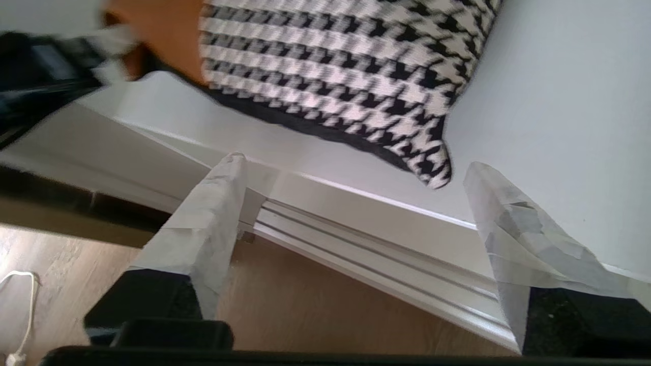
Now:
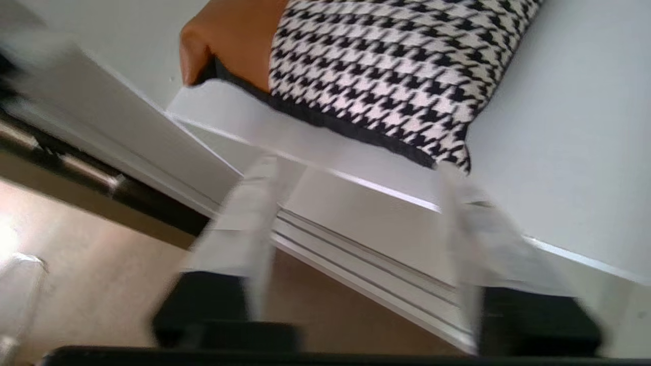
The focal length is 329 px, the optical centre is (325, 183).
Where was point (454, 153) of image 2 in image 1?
[430, 157]
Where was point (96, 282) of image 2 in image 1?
[91, 291]
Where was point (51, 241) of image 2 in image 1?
[40, 253]
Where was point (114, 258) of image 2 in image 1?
[105, 265]
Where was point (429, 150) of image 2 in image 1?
[399, 151]
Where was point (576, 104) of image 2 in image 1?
[570, 74]
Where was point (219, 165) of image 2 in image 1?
[190, 165]
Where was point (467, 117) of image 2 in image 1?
[442, 109]
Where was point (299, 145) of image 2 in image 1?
[260, 146]
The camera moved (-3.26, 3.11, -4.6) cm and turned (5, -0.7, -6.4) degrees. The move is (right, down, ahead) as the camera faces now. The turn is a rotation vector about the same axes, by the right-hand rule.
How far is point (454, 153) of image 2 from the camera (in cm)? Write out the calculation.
In image 1: (430, 157)
Lens distortion: small
With the camera's turn undone = (430, 157) rotated by (-5, 0.7, 6.4) degrees = (435, 198)
Parallax in y = 198 - 153 = 45 px
Pixels from centre = 198 - 183 = 15 px
Depth = (focal length * move down - pixels from centre * move ahead) / parallax = (329 * 3.11 - 15 * (-4.6)) / 45 = (1023.19 - (-69)) / 45 = 1092.19 / 45 = 24.3 cm
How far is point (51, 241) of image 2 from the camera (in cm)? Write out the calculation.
In image 1: (40, 253)
Lens distortion: small
With the camera's turn undone = (40, 253) rotated by (-5, 0.7, 6.4) degrees = (34, 250)
Parallax in x = 34 - 51 = -17 px
Pixels from centre = 34 - 325 = -291 px
Depth = (focal length * move right - pixels from centre * move ahead) / parallax = (329 * (-3.26) - (-291) * (-4.6)) / (-17) = (-1072.54 - 1338.6) / (-17) = -2411.14 / (-17) = 141.8 cm
